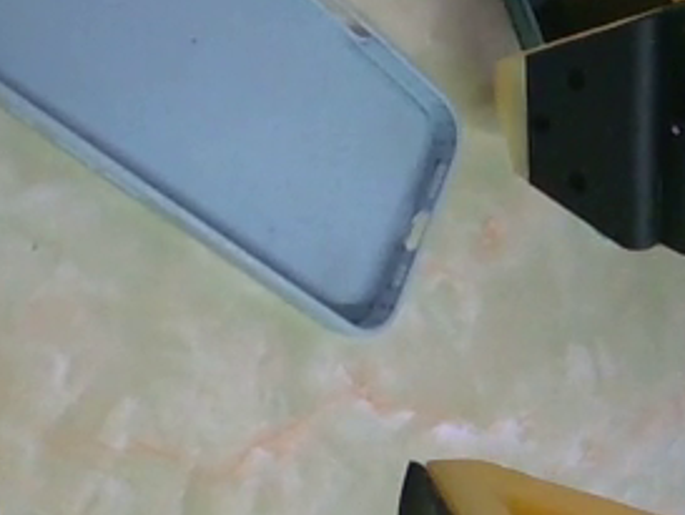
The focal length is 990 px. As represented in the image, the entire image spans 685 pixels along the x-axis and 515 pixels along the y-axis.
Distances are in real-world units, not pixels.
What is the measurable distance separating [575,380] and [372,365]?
86 millimetres

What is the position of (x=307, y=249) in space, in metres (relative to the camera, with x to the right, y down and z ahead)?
(-0.010, -0.002, 0.260)

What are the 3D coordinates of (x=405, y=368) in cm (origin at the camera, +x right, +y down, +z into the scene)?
(1.6, 3.0, 28.4)

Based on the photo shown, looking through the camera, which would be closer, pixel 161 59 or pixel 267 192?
pixel 161 59

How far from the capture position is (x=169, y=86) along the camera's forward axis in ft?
0.76

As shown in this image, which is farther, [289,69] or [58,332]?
[289,69]

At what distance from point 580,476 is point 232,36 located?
0.595ft

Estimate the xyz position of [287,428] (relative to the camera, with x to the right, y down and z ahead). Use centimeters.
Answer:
(-1.5, 4.3, 25.8)

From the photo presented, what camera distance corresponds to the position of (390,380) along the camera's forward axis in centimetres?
28.1

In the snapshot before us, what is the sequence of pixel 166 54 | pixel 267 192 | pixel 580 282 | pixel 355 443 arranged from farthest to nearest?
pixel 580 282, pixel 355 443, pixel 267 192, pixel 166 54

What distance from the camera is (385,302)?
27.2cm

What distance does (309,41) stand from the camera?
0.852 feet

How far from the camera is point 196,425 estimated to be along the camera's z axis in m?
0.24

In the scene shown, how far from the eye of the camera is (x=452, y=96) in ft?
0.98

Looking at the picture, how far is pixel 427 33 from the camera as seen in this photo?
11.51 inches

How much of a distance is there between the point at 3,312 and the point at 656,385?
234 millimetres

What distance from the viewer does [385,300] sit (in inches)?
10.73

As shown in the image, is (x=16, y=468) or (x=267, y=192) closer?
(x=16, y=468)

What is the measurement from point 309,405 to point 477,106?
10.7 centimetres

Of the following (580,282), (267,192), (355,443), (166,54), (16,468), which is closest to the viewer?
(16,468)

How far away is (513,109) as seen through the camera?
0.28 metres

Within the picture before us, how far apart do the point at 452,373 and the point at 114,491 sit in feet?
0.36

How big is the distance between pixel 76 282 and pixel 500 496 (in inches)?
6.00
